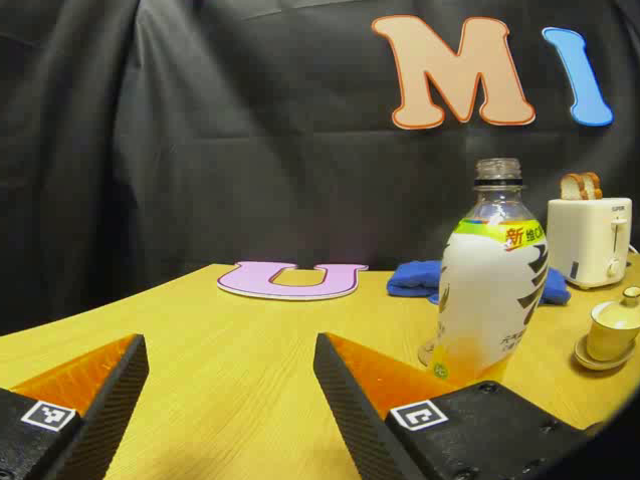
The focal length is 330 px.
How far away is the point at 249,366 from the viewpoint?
1.076 ft

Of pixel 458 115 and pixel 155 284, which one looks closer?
pixel 458 115

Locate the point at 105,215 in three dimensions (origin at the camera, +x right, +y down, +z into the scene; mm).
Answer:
(-580, -64, 738)

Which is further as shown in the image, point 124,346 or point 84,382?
point 124,346

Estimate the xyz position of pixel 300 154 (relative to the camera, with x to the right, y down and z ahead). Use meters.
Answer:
(-0.044, -0.248, 0.797)

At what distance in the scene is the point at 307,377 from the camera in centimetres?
31.0

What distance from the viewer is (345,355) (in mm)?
133

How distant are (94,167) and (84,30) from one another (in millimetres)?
497

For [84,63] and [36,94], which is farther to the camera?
[84,63]

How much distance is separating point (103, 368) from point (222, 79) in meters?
0.926

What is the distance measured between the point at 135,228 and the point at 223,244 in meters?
0.259

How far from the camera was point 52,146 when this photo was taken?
545 mm

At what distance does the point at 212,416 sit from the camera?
0.227 meters

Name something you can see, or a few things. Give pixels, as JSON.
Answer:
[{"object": "cream lidded teacup", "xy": [617, 325]}, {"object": "uncapped water bottle", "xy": [489, 278]}]

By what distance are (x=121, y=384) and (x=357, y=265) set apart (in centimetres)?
77.1

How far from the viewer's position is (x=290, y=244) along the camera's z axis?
33.84 inches

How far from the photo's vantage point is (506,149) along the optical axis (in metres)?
0.675

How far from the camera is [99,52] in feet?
2.072
